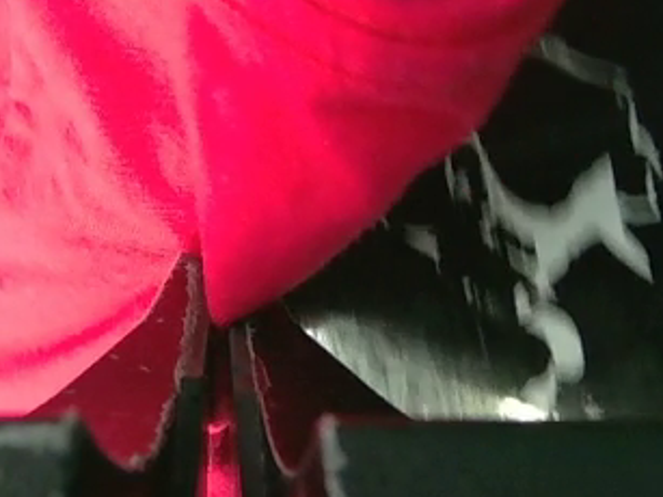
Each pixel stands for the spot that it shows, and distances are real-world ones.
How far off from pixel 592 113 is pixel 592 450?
8.3 cm

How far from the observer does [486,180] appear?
0.123 meters

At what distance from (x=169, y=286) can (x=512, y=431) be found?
0.312 feet

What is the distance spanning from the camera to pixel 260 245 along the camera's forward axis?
122 millimetres

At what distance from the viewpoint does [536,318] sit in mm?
127

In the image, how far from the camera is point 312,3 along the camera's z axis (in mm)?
109

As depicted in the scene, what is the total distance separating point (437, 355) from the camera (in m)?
0.139

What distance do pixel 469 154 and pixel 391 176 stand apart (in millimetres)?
12

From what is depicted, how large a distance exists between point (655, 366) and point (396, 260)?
39 millimetres

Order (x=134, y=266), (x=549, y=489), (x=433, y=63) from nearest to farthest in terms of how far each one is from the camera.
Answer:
(x=549, y=489) < (x=433, y=63) < (x=134, y=266)

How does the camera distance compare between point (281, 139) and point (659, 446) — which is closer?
point (659, 446)

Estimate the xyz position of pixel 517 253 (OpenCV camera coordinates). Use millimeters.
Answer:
(26, 0, 125)

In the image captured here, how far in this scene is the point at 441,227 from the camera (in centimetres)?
12.9

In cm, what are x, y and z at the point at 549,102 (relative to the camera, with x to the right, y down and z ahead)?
(2.8, -1.9, 11.4)

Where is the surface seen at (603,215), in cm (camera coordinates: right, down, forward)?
(3.6, -0.5, 11.7)

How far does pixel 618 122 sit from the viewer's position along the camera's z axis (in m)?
0.111

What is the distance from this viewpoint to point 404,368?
0.471 feet

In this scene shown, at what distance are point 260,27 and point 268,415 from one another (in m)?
0.056

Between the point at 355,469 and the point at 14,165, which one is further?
the point at 14,165

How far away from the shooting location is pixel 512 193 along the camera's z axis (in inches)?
4.79

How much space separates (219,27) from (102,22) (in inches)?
1.02

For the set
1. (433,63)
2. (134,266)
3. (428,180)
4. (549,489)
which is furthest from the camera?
(134,266)

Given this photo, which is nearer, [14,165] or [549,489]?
[549,489]
